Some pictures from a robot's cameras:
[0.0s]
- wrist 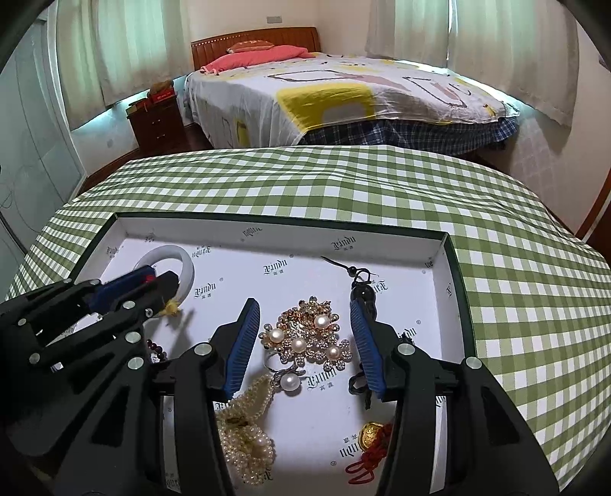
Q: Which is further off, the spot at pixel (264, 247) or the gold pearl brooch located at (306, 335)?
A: The spot at pixel (264, 247)
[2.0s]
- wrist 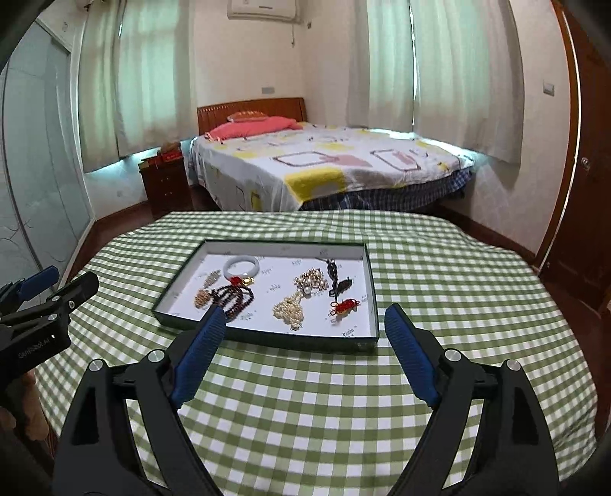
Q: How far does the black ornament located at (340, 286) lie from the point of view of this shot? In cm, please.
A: ~37.6 centimeters
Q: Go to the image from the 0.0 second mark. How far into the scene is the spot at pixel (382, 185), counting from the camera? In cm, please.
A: ~24.4 centimeters
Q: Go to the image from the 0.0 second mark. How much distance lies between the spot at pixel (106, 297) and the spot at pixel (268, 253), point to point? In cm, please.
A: ~13.0 centimeters
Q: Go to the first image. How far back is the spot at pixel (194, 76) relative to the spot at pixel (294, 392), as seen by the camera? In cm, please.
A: ~129.9 centimeters
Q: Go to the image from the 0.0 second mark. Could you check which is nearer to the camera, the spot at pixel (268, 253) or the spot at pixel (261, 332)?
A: The spot at pixel (261, 332)
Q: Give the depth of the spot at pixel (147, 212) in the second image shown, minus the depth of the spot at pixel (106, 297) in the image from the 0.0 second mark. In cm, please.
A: 193.5 centimeters
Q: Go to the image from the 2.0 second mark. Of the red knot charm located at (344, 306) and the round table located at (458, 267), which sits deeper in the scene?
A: The round table
